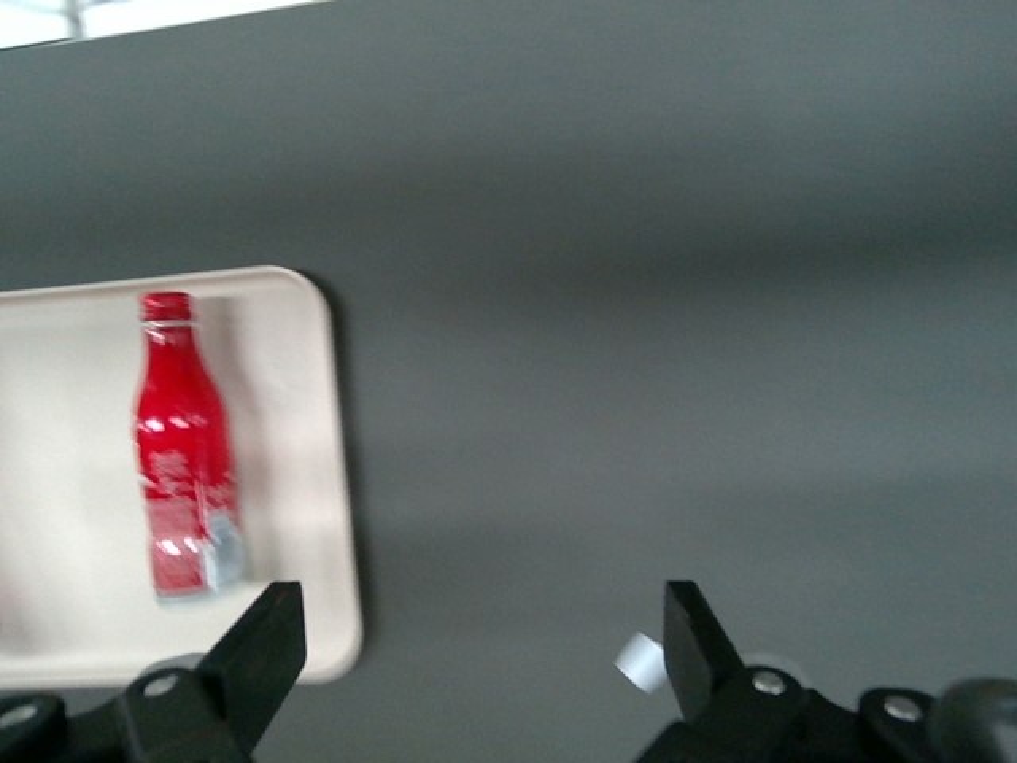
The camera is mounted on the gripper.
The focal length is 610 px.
> In which direction, left or right, would the bottle at (181, 425) travel across the frame if it were brought toward the middle?
right
> Taking x to grow rightward, would the offset dx = x_object - x_centre for the bottle at (181, 425) be negative or positive?
negative
> Which way should the wrist camera pan, left or right, to push the tray at (83, 620) out of the image soonest?
right
